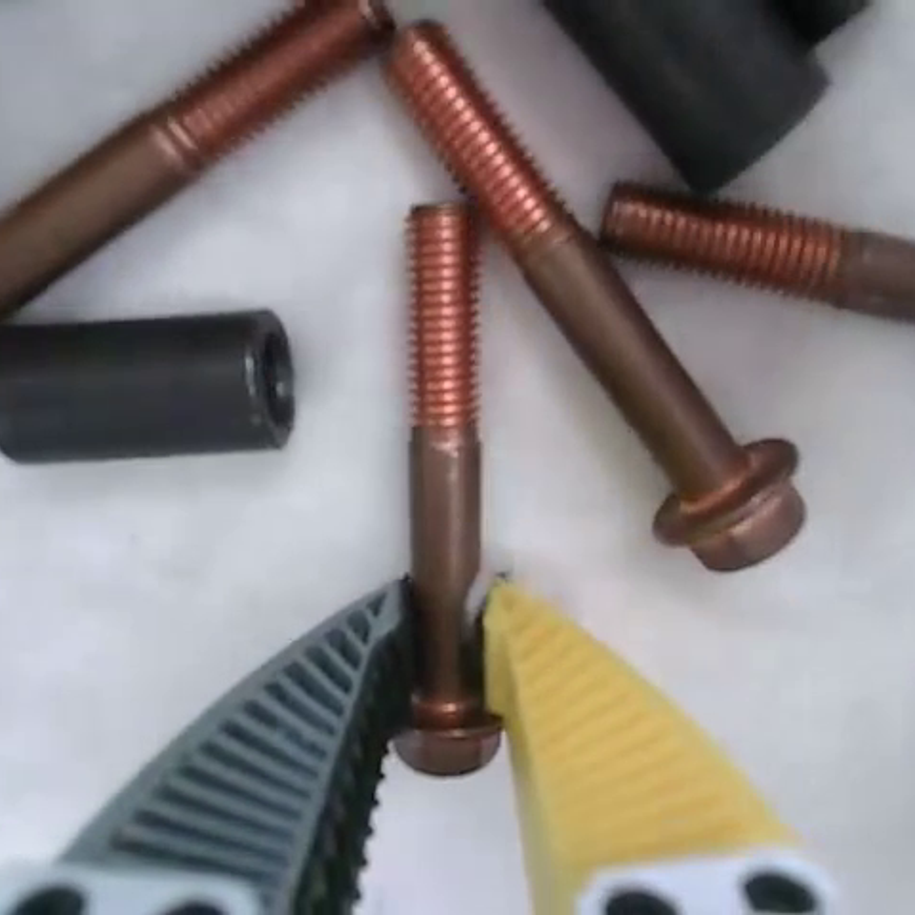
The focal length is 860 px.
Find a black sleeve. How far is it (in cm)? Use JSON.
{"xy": [132, 384], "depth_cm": 10.2}
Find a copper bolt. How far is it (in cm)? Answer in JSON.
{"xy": [441, 458], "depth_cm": 11.2}
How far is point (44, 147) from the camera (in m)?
0.110
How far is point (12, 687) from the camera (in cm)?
13.6
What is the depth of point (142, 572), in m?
0.129
